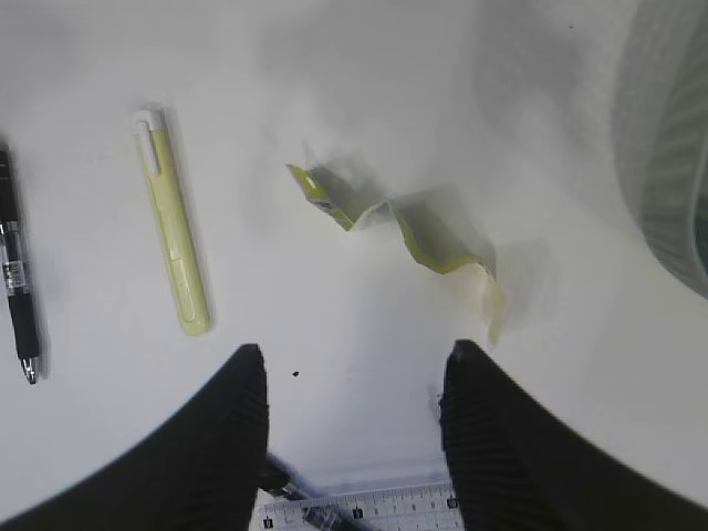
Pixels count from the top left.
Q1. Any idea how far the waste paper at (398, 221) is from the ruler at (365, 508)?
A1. 15.2 cm.

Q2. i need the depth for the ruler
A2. 28.8 cm.

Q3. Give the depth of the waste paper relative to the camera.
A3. 28.1 cm.

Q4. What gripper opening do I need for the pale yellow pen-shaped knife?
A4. 1.8 cm.

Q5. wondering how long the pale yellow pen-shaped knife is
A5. 13.1 cm.

